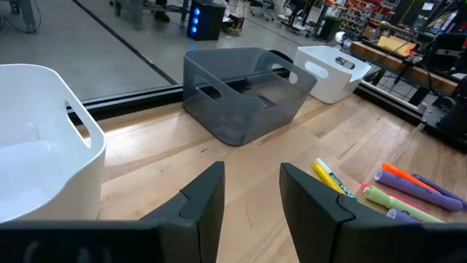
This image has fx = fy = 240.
(1) Would a gripper entering from the left border of the photo reach the pink marker located at 365,185 sooner than one entering from the right border?
Solution: no
(2) Starting from the middle of the photo, should the arm slide left or right to touch the pink marker located at 365,185?
Solution: right
(3) Would the lavender marker located at 384,177 survive a crop that discards the right half of the image?
Solution: no
(4) In a left-to-right scan of the image, is the lavender marker located at 384,177 met before or after the midpoint?
Solution: after
